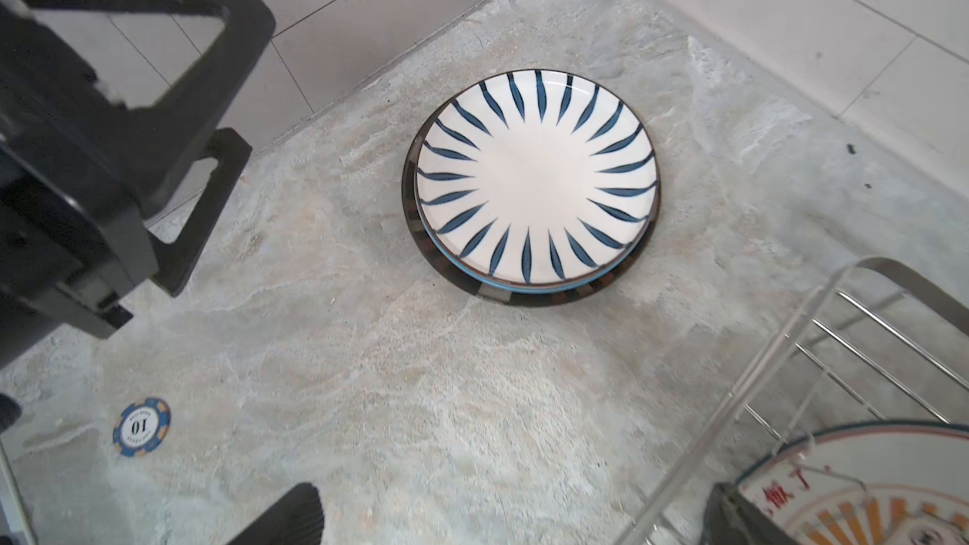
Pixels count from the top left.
1. Tell me the sideways distance I'd have to cover to line up with the dish rack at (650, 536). Round it. Use a full sentence.
In the left-right direction, the dish rack is displaced from the claw by 10 cm to the right.
2. Is the chosen plate at (536, 181) positioned to the left or right of the gripper in this frame? Use a full sentence.
Measured against the claw, the chosen plate at (536, 181) lies right.
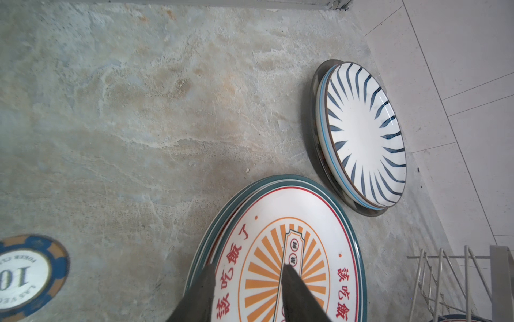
3. Tell me the sideways distance I'd have to cover to line up with the blue poker chip. Round it. Use a full sentence.
In the left-right direction, the blue poker chip is displaced from the claw by 12 cm to the left.
4. Is the plate at (359, 133) positioned to the left or right of the gripper in this frame? Use a full sentence.
Measured against the claw, the plate at (359, 133) lies right.
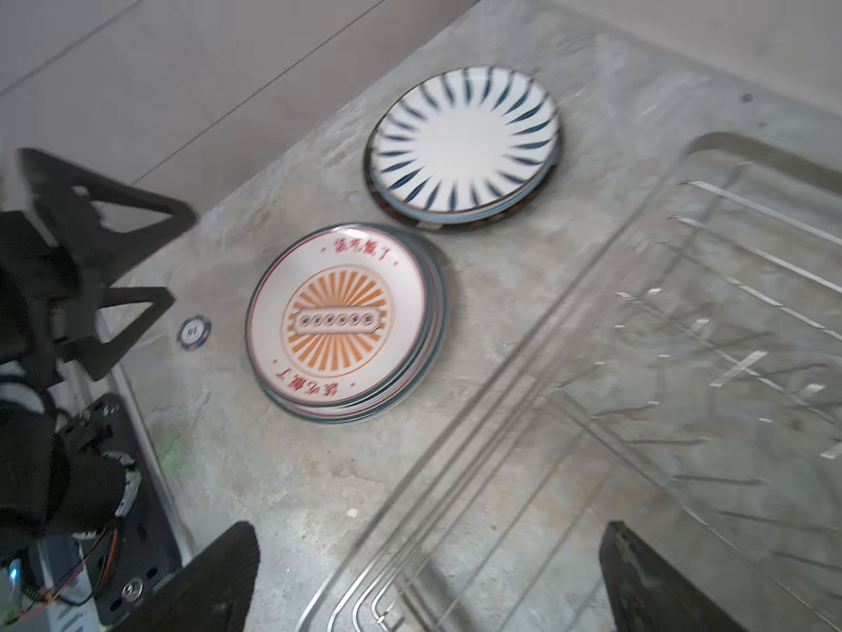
5. Tell me the sideways distance I'd have to cover to line up with the top plate at (463, 141). Round it. Use a full sentence.
In the left-right direction, the top plate at (463, 141) is displaced from the claw by 4 cm to the right.
6. Is the dish rack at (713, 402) positioned to the left or right of the gripper in this frame? Use a full sentence.
Measured against the claw, the dish rack lies right.
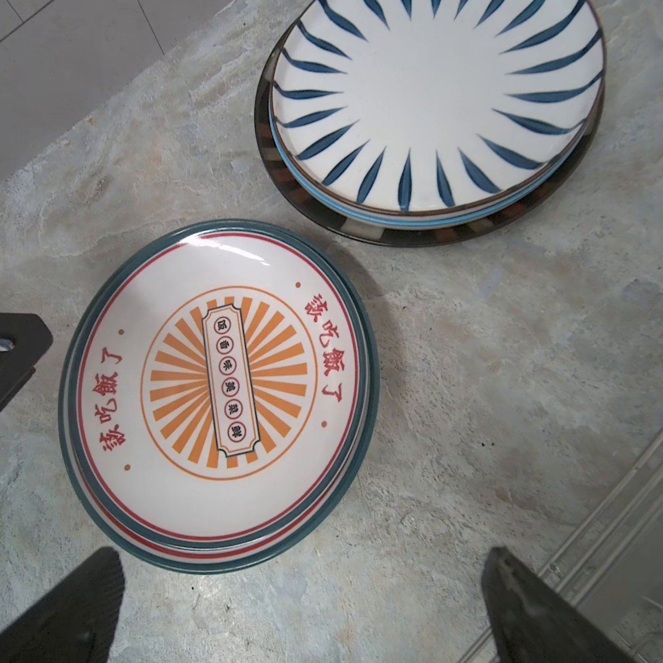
7. Tell me the sideways distance I'd have to cover to line up with the top plate at (435, 100). Round it. Use a full sentence.
In the left-right direction, the top plate at (435, 100) is displaced from the claw by 9 cm to the right.
8. Is the dish rack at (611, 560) positioned to the left or right of the gripper in this frame? Use a full sentence.
Measured against the claw, the dish rack lies right.
